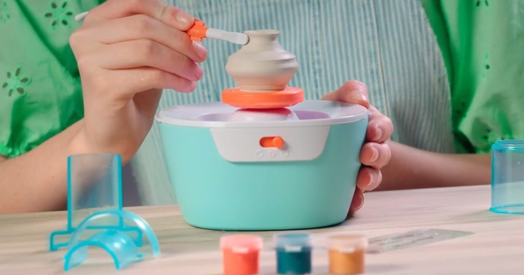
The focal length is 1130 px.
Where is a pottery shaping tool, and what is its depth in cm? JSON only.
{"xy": [200, 32], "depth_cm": 91.0}
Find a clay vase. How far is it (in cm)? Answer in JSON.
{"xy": [262, 63], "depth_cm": 85.9}
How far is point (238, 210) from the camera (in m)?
0.86
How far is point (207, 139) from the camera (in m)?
0.85
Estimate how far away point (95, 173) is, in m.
0.85
